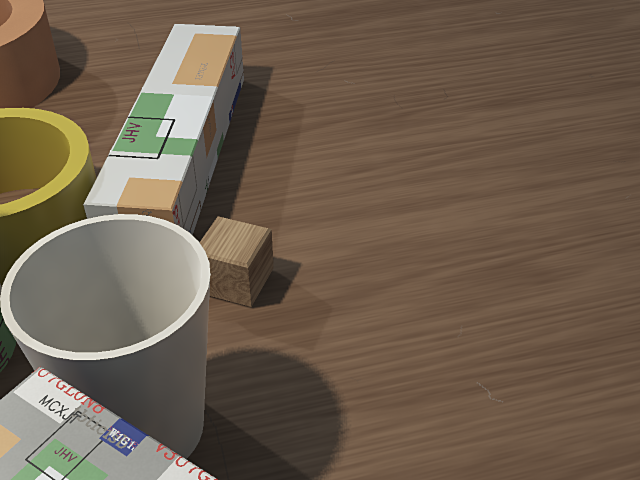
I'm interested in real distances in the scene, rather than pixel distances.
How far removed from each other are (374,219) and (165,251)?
0.16m

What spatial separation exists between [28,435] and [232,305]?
17.0 cm

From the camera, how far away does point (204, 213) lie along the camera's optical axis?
43.8cm

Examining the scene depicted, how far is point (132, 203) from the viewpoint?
0.38m

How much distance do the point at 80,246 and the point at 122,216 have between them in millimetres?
19

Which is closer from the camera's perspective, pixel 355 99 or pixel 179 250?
pixel 179 250

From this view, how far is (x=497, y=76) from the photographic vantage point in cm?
54.6

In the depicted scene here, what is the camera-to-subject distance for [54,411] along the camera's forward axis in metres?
0.23

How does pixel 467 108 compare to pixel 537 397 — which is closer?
pixel 537 397

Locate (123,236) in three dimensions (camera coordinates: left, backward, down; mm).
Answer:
(75, -305, -1)

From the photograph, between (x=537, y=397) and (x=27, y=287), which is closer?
(x=27, y=287)

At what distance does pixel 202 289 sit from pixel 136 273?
5.3 centimetres

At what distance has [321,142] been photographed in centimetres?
48.8

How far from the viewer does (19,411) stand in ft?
0.75

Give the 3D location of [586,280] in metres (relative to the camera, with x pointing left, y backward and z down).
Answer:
(-0.133, -0.399, 0.020)

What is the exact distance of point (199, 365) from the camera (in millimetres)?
292

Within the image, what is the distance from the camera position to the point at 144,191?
0.39m

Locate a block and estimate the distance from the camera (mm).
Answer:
(238, 259), 369 mm

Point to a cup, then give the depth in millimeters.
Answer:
[115, 308], 323 millimeters
